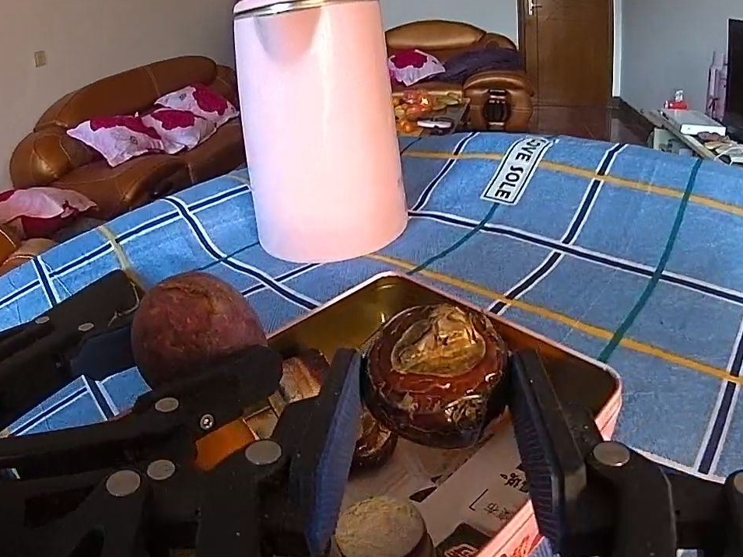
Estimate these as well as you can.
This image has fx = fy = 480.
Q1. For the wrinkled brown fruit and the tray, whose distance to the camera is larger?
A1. The tray.

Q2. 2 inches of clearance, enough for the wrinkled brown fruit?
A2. Yes.

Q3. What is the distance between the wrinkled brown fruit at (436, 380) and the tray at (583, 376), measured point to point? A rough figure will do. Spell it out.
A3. Five inches.

